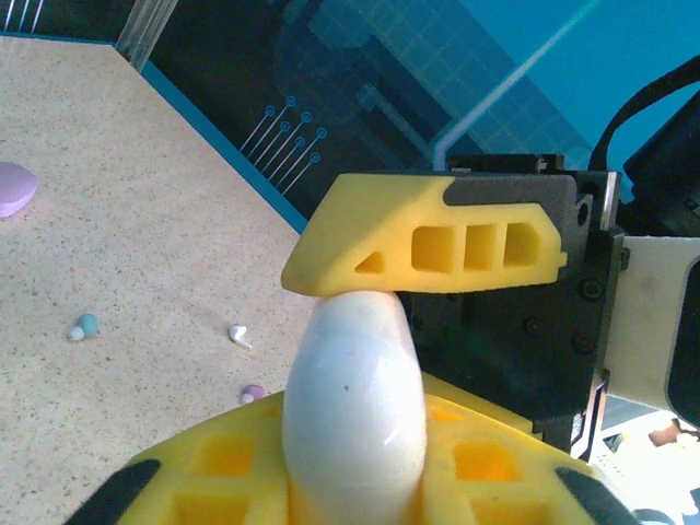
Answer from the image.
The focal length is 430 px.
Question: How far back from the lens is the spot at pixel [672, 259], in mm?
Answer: 114 mm

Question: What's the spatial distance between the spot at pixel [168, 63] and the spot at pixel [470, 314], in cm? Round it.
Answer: 79 cm

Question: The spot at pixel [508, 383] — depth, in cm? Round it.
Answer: 13 cm

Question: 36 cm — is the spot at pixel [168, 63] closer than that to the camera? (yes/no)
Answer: no

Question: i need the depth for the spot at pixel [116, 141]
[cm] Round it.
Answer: 56 cm

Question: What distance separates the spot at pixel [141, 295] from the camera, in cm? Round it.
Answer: 44 cm

